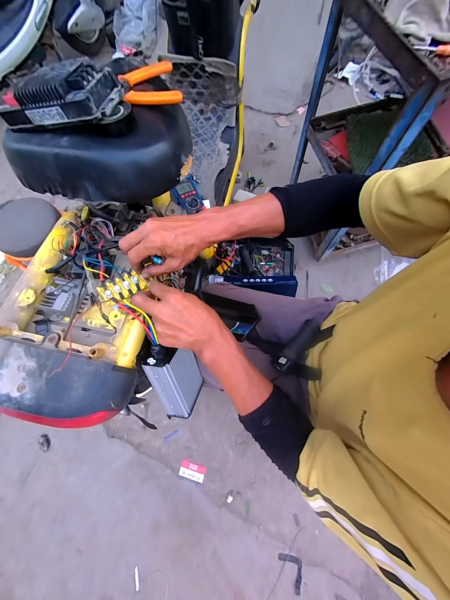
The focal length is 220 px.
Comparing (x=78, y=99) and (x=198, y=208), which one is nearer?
(x=78, y=99)

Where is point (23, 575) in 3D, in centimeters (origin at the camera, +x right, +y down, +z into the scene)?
(-61.6, 84.1, 66.5)

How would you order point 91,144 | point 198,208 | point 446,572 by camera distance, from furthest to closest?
1. point 198,208
2. point 91,144
3. point 446,572

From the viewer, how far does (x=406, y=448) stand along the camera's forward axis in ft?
0.645

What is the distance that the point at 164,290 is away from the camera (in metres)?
0.309

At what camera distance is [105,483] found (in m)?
0.756

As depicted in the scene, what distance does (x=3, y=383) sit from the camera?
12.61 inches

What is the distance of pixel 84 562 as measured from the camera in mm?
670

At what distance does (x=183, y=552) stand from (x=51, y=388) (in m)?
0.772

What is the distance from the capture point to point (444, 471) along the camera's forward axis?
167 millimetres

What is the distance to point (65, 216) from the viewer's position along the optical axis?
453mm

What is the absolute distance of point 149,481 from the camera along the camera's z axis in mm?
756

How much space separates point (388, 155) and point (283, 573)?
118.9 centimetres

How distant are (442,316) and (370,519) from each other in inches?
8.20

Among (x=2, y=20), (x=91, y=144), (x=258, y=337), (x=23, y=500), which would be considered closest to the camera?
(x=91, y=144)

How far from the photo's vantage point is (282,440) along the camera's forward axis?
0.306 meters

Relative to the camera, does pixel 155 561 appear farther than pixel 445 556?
Yes

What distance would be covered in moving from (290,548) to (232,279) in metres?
0.910

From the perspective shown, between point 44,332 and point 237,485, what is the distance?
78.1 cm

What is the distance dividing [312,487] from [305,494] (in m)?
0.017

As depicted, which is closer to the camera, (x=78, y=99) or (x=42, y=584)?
(x=78, y=99)

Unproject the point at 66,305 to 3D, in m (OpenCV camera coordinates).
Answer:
(-0.292, 0.011, 0.402)

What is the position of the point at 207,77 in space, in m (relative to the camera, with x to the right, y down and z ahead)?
(-0.058, -0.731, 0.715)
